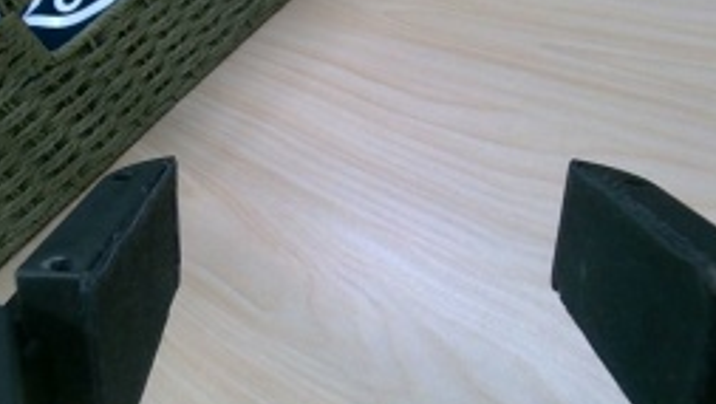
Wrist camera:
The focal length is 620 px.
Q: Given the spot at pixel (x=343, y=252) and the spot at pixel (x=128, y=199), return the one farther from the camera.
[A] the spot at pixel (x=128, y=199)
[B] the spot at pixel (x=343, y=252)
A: B
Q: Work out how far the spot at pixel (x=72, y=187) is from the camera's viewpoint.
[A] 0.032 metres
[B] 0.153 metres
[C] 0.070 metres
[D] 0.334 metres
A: D
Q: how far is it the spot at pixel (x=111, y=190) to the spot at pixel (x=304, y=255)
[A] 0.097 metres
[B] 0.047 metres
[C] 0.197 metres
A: C
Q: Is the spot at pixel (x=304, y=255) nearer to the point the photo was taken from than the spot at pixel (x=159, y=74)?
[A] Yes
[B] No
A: A
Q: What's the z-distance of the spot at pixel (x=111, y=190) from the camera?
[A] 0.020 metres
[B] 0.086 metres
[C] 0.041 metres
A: B
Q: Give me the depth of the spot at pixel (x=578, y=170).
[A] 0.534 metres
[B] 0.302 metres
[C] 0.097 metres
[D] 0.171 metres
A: C
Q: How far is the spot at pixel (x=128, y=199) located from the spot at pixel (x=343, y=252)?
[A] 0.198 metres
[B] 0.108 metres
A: A
